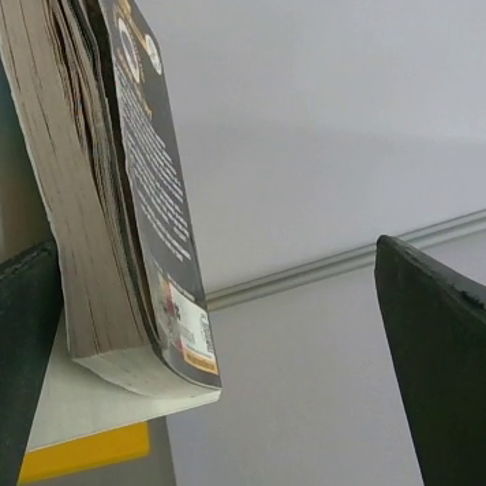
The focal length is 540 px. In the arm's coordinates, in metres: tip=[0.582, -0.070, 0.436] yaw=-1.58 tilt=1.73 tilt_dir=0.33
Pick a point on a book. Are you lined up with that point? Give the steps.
Book: pixel (113, 141)
Spot straight below the gripper: (154, 274)
Offset right in the image ~ -0.034 m
Offset up in the image ~ 0.025 m
Image right, in the arm's axes = (cos(yaw), sin(yaw)) = (cos(-1.58), sin(-1.58)) = (-0.009, -1.000)
Image up, in the arm's axes = (-sin(yaw), cos(yaw)) = (1.000, -0.009)
Move = offset right * image right + offset up * image up = -0.034 * (-0.009, -1.000) + 0.025 * (1.000, -0.009) = (0.025, 0.034) m
Goal = tip + move = (0.582, -0.070) + (0.025, 0.034) = (0.607, -0.036) m
Length of the move = sqrt(0.025**2 + 0.034**2) = 0.042 m
Lined up (within 0.02 m)? 0.042 >= 0.02, so no
